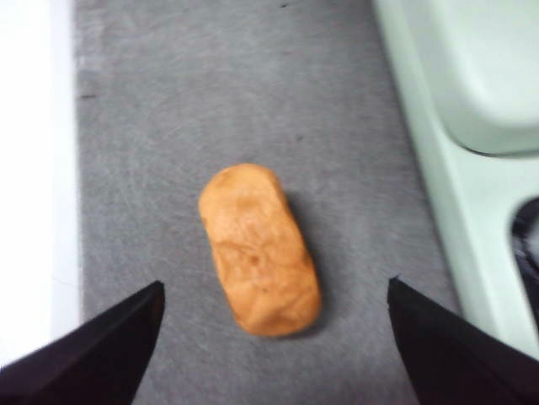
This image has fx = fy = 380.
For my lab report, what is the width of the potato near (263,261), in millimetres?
45 mm

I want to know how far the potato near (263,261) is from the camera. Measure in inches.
About 7.3 in from the camera.

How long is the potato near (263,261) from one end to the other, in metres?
0.093 m, roughly.

